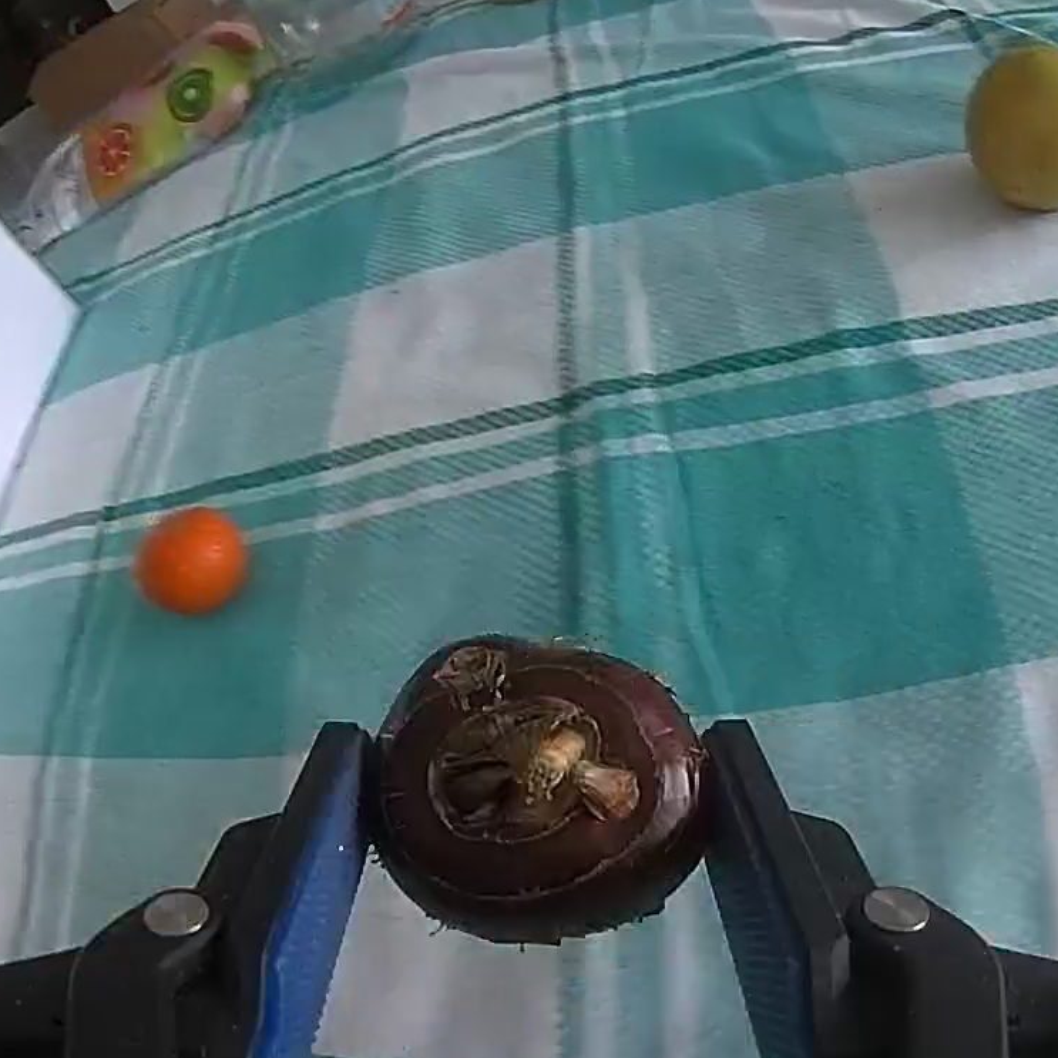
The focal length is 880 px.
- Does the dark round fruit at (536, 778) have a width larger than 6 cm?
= nope
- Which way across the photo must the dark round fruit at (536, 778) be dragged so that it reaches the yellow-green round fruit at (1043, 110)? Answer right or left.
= right
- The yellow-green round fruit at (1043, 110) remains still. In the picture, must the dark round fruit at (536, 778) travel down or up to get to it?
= up
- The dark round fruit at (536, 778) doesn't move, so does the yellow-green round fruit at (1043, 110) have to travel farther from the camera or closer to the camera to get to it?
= closer
